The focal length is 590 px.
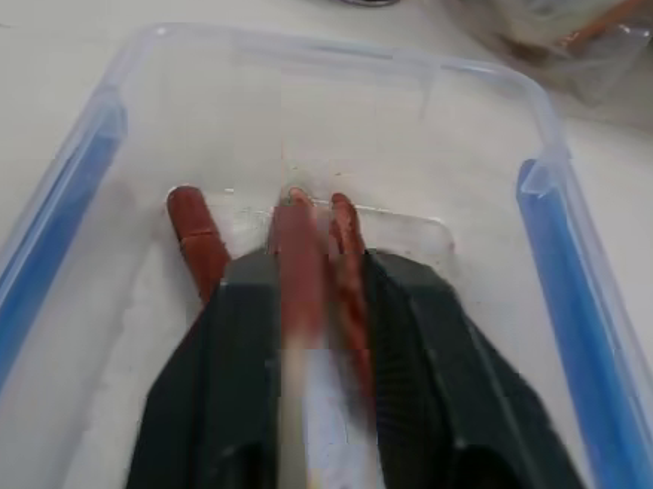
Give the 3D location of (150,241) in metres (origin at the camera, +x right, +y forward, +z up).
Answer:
(-0.063, 0.206, 0.001)

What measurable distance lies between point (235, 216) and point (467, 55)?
7.02 inches

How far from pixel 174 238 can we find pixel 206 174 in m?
0.031

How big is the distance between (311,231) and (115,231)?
0.221 ft

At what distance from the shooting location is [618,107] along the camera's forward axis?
0.304 metres

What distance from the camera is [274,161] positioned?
8.89 inches

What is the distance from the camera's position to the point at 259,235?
21.5cm

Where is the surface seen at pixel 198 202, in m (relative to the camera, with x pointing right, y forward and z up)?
(-0.047, 0.210, 0.015)

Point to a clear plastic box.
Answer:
[298,97]

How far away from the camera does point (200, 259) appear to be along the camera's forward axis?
0.192 m

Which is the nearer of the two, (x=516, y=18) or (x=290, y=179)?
(x=290, y=179)

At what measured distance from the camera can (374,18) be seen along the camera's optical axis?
1.138 ft

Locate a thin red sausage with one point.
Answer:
[295,263]

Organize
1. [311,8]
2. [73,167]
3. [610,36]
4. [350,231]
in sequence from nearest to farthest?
[73,167] < [350,231] < [610,36] < [311,8]

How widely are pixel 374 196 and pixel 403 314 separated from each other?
16.0 cm

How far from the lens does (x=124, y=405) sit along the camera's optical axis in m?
0.168

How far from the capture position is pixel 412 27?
34.3 centimetres

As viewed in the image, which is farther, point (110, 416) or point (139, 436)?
point (110, 416)

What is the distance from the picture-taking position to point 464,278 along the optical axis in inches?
8.27
